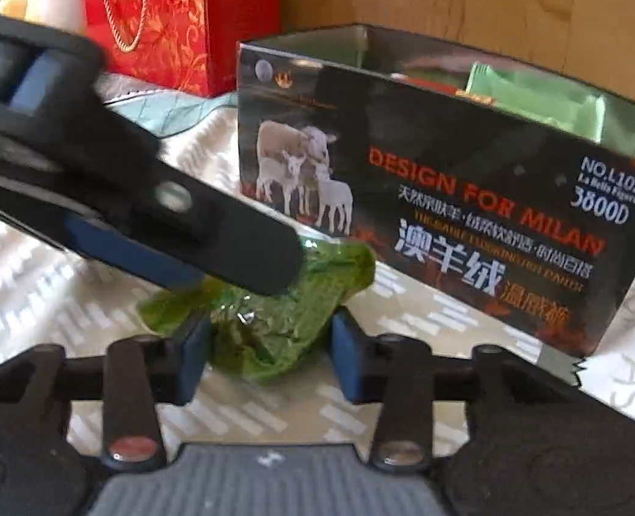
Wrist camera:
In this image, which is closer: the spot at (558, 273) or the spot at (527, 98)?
spot at (558, 273)
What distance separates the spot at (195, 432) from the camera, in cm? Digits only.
13.2
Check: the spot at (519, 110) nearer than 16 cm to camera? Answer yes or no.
no
